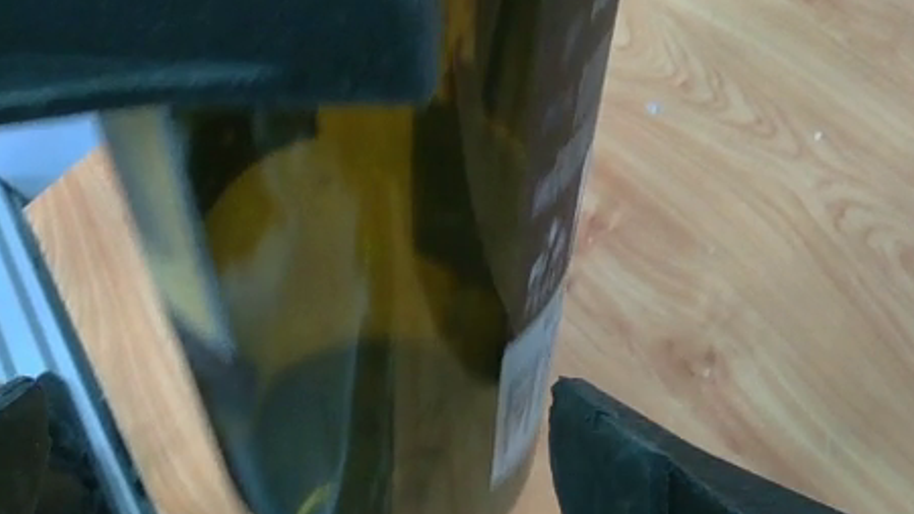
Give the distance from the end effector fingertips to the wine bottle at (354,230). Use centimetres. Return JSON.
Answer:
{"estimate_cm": 4.6}
